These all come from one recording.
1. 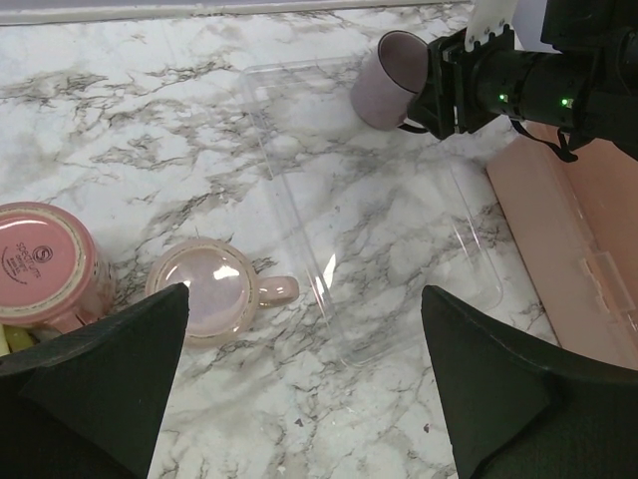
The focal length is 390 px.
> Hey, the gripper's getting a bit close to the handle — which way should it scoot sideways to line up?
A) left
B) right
A
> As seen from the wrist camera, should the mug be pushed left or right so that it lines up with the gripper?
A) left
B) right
B
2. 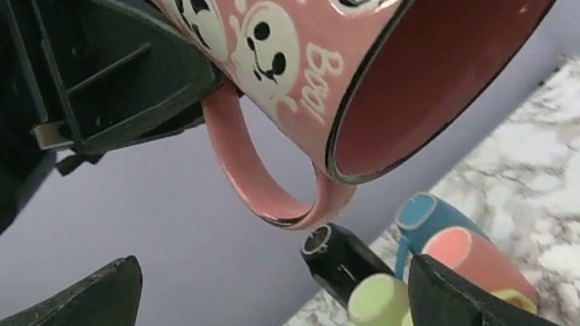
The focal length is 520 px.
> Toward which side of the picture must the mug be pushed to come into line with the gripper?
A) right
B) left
B
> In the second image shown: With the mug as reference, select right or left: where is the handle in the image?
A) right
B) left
B
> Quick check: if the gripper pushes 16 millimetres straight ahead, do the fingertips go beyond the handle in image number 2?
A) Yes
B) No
B
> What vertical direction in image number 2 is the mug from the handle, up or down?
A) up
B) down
B
